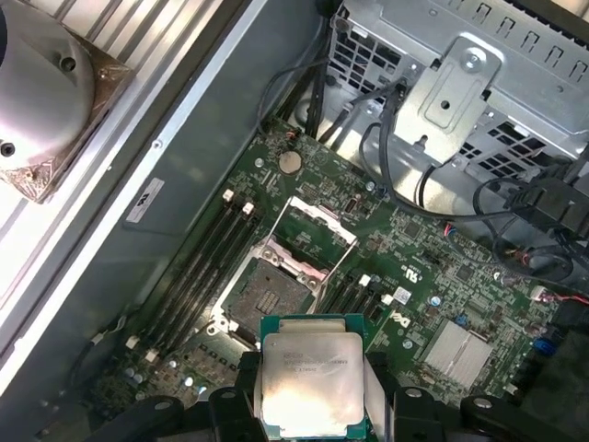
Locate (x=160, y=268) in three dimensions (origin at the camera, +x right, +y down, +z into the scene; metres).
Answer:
(-0.114, 0.037, 0.314)

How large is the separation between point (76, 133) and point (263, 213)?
0.197 metres

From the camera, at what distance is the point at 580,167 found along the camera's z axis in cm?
24.2

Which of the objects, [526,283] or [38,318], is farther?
[526,283]

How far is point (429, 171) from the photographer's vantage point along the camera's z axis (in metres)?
0.326

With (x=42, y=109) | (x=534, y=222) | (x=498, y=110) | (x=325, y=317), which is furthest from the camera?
(x=42, y=109)

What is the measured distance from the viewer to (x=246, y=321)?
314 mm

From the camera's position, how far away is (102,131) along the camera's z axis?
0.355 metres

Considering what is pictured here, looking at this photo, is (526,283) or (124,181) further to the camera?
(526,283)

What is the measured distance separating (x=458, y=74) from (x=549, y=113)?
67 millimetres

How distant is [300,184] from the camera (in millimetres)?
325

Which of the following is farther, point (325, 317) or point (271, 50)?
point (271, 50)

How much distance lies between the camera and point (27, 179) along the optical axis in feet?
1.127

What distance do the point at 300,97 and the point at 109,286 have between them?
0.762 feet

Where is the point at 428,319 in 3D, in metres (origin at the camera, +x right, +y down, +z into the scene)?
(0.118, 0.082, 0.315)

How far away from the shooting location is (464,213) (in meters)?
0.334

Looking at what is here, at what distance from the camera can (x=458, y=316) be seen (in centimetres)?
31.4

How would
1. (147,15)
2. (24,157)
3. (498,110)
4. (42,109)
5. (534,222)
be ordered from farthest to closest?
(147,15)
(24,157)
(42,109)
(534,222)
(498,110)

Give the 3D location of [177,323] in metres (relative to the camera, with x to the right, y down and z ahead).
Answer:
(-0.100, 0.086, 0.317)

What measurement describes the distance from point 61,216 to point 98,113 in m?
0.106

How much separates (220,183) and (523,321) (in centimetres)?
28.9

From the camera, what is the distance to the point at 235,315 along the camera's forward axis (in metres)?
0.315

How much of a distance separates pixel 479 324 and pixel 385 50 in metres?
0.238
